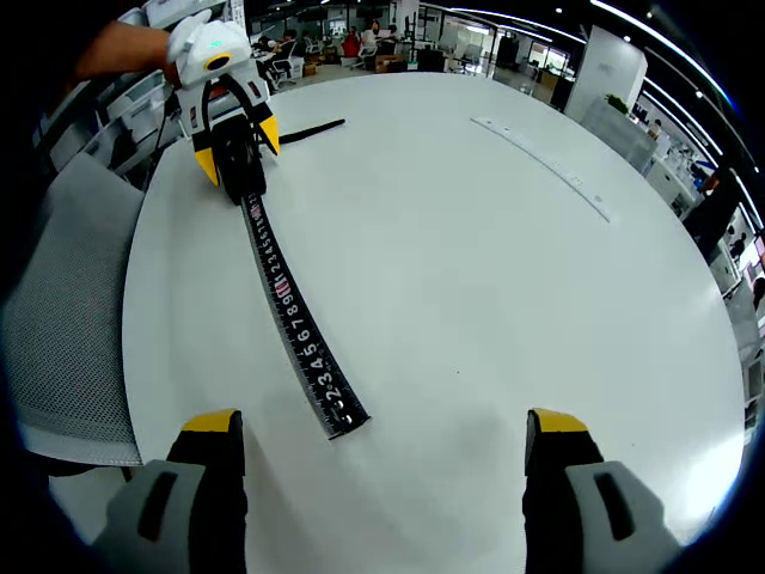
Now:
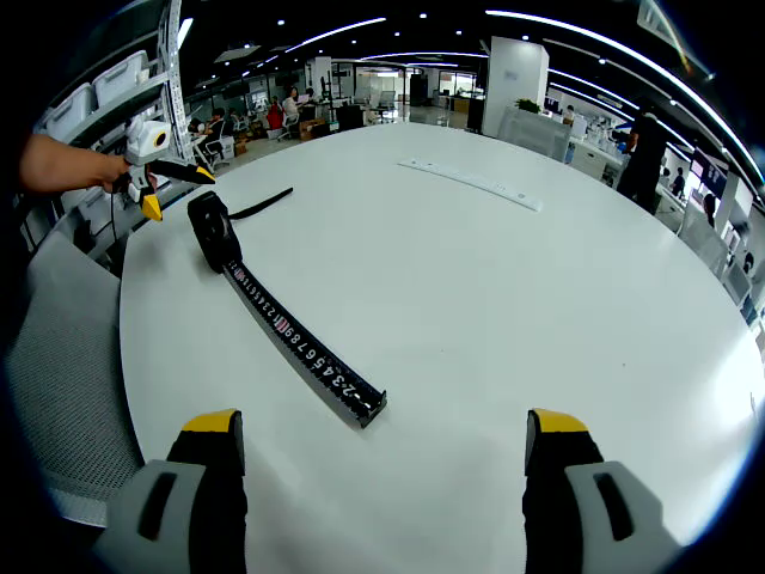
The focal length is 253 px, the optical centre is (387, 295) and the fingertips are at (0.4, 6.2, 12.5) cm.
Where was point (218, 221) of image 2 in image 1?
[240, 150]
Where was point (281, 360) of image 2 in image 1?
[274, 330]
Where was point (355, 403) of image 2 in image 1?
[335, 414]
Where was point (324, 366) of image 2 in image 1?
[314, 355]
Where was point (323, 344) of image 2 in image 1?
[318, 329]
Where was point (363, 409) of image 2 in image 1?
[341, 424]
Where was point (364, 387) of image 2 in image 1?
[350, 398]
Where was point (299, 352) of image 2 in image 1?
[292, 328]
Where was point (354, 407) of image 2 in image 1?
[332, 418]
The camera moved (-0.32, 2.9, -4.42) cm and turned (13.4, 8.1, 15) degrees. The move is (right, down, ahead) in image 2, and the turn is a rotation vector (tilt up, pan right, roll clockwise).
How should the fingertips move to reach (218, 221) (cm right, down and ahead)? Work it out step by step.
Same point in image 1: (240, 150)
Lens distortion: too large to triangulate
Depth by eye ≈ 22.4 cm
Right of the camera ≈ -18.5 cm
Down from the camera ≈ -8.1 cm
From the fingertips = (right, down, depth) − fingertips = (-18.5, -8.1, 22.4) − (0.4, 6.2, 12.5) = (-18.9, -14.3, 9.9) cm
Is that point where the fingertips would close? no
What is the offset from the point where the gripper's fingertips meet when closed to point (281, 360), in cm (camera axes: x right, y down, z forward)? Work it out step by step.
Same point in image 1: (274, 330)
Lens distortion: small
Corrected for the turn = (274, 330) rotated by (-13.4, -8.1, -15) degrees = (241, 437)
Shift in y = 437 − 360 = 77 px
Pixels from centre = 437 − 295 = 142 px
Depth = (focal length × move down − pixels from centre × move ahead) ÷ shift = (253 × 2.9 − 142 × (-4.42)) ÷ 77 = (733.7 − (-627.64)) ÷ 77 = 1361.34 ÷ 77 = 17.7 cm
Right of the camera ≈ -8.1 cm
Down from the camera ≈ 5.0 cm
From the fingertips = (right, down, depth) − fingertips = (-8.1, 5.0, 17.7) − (0.4, 6.2, 12.5) = (-8.5, -1.2, 5.2) cm
Is that point where the fingertips would close? no
